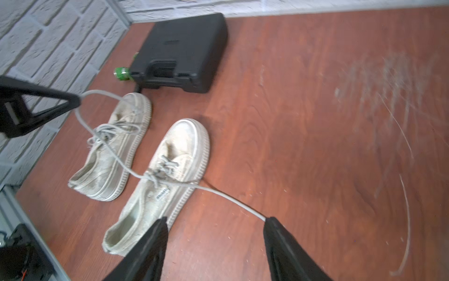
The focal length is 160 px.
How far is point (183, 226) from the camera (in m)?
0.281
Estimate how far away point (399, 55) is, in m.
0.263
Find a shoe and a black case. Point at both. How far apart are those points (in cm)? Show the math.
Shoe: at (178, 163), depth ~ 27.8 cm
Black case: at (178, 57), depth ~ 35.6 cm
Difference across the image ~ 21.0 cm
Depth difference = 35.6 - 27.8 = 7.8 cm
Total distance = sqrt(difference across the image**2 + depth difference**2) = sqrt(21.0**2 + 7.8**2) = 22.4 cm
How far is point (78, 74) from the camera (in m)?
0.623
